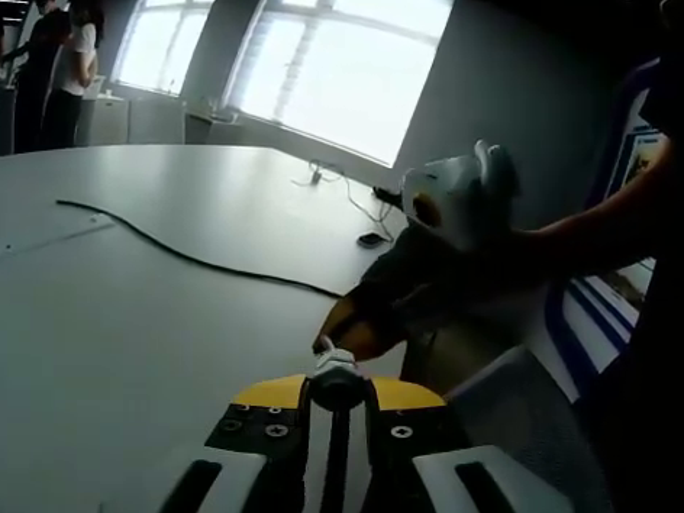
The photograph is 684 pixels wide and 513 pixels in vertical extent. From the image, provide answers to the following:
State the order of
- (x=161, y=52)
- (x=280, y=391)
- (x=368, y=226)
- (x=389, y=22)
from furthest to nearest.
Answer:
1. (x=161, y=52)
2. (x=389, y=22)
3. (x=368, y=226)
4. (x=280, y=391)

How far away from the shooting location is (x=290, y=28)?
7.275 feet

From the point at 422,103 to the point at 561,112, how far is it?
110.8 cm

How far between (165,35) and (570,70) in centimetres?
434.1

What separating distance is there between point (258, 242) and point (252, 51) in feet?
8.86

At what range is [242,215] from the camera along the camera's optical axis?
0.76 metres

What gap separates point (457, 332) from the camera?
218.6 cm

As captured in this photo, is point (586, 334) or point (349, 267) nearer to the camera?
point (349, 267)

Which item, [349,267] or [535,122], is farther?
[535,122]

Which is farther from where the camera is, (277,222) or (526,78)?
(526,78)

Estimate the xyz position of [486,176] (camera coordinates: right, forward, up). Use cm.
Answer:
(9.5, 17.9, 5.1)

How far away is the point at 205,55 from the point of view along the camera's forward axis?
2.50 m

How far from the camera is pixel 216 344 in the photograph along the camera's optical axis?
349 millimetres

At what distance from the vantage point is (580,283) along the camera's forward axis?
4.972 ft

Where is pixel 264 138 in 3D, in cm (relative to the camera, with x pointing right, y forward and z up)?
(-69.2, 252.8, 105.0)

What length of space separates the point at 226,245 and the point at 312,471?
18.08 inches

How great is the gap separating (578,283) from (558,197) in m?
0.70

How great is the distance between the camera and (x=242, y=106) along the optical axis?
2591 millimetres

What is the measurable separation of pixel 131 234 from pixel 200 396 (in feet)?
1.21

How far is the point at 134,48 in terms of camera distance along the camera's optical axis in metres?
2.80

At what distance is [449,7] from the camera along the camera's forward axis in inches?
68.44

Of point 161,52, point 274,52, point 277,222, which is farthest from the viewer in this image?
point 161,52

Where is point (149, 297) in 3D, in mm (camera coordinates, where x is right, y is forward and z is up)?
(-265, 362, -61)
